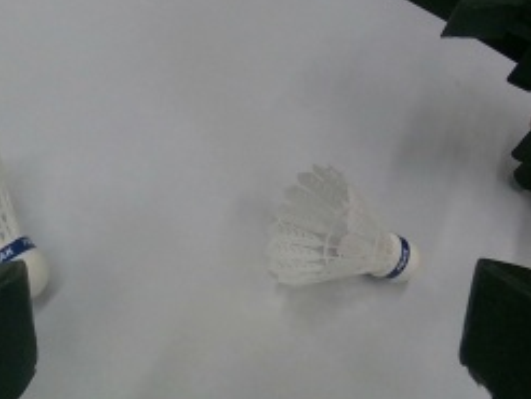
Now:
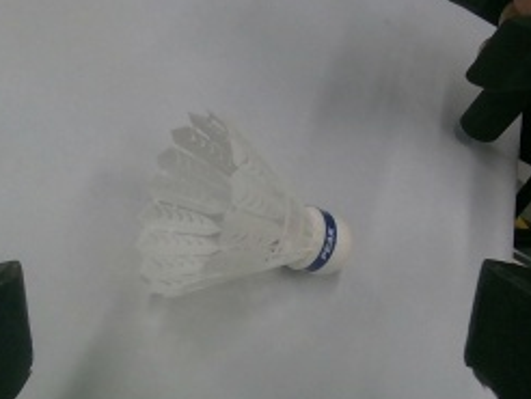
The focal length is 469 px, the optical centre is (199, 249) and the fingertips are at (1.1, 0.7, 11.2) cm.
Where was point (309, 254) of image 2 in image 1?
[388, 266]
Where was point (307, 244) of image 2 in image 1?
[387, 259]
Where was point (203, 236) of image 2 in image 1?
[312, 248]
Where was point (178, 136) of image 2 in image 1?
[301, 178]
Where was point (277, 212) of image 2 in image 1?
[370, 235]
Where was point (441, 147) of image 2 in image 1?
[496, 193]
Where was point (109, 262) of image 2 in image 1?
[248, 260]
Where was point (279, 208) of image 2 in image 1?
[372, 232]
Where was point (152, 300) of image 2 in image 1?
[277, 289]
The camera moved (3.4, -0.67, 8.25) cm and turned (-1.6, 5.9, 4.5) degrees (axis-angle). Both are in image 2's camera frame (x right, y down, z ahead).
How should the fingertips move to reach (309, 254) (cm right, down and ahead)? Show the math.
Match in image 1: (388, 266)
Lens distortion: small, but the parallax is too slight for a reliable depth
Estimated depth ≈ 17.5 cm
Right of the camera = (x - centre x) * depth / focal length = (309 - 199) * 17.5 / 469 = 4.1 cm
Down from the camera = (y - centre y) * depth / focal length = (254 - 249) * 17.5 / 469 = 0.2 cm
From the fingertips = (right, down, depth) - fingertips = (4.1, 0.2, 17.5) - (1.1, 0.7, 11.2) = (3.0, -0.5, 6.3) cm
Between the fingers? no
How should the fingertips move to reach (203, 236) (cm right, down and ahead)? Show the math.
Match in image 1: (312, 248)
Lens distortion: small
With the camera's turn undone = (312, 248) rotated by (1.6, -5.9, -4.5) degrees = (261, 228)
Shift in x = 261 - 203 = 58 px
Pixels from centre = 261 - 199 = 62 px
Depth = (focal length * move right - pixels from centre * move ahead) / shift = (469 * 3.4 - 62 * 8.25) / 58 = (1594.6 - 511.5) / 58 = 1083.1 / 58 = 18.7 cm
Right of the camera = (x - centre x) * depth / focal length = (203 - 199) * 18.7 / 469 = 0.2 cm
Down from the camera = (y - centre y) * depth / focal length = (236 - 249) * 18.7 / 469 = -0.5 cm
From the fingertips = (right, down, depth) - fingertips = (0.2, -0.5, 18.7) - (1.1, 0.7, 11.2) = (-0.9, -1.2, 7.5) cm
Between the fingers? no
